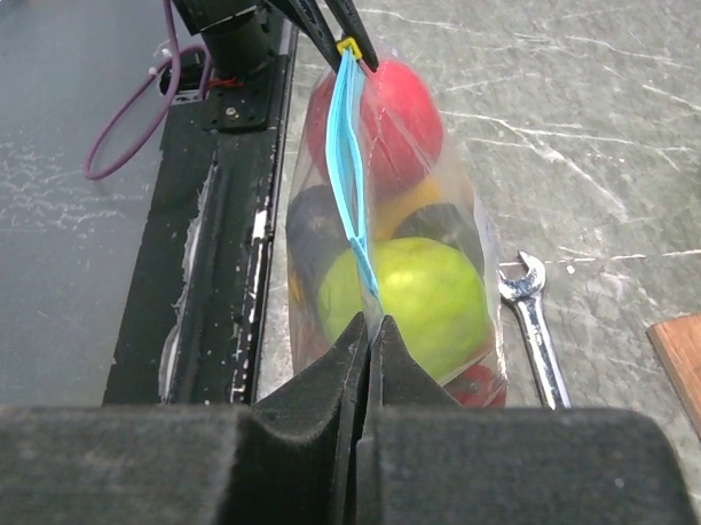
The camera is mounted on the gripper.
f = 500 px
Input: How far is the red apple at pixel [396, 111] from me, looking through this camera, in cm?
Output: 25.2cm or so.
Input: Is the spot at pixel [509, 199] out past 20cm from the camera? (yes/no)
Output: Yes.
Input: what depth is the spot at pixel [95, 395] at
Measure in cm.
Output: The depth is 41.2cm.
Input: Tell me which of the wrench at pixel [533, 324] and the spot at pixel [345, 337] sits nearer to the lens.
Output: Pretty sure it's the spot at pixel [345, 337].
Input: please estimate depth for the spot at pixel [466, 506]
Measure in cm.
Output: Its depth is about 2.9cm.
